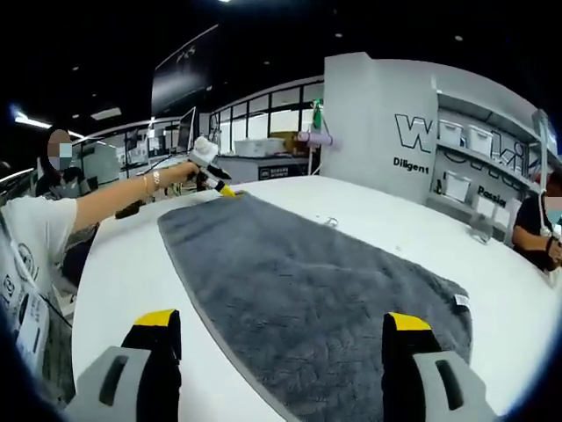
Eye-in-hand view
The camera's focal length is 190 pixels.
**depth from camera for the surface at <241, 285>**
I'd estimate 23.6 centimetres.

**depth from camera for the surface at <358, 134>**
I'd estimate 222.3 centimetres.

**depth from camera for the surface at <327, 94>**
I'd estimate 224.3 centimetres.

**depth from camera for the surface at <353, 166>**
I'd estimate 243.7 centimetres.

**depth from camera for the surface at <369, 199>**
I'd estimate 72.5 centimetres.

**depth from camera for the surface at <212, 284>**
I'd estimate 23.3 centimetres.

